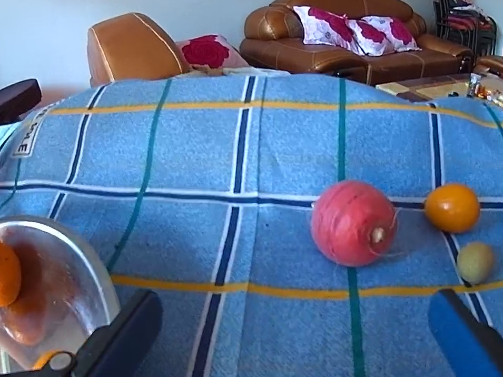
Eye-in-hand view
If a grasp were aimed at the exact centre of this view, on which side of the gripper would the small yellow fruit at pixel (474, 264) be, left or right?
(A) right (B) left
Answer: (A) right
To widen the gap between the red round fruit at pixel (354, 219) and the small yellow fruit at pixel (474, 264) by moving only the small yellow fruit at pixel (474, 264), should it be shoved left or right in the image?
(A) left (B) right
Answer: (B) right
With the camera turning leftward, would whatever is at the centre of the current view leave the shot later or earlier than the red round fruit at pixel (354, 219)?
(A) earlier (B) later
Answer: (B) later
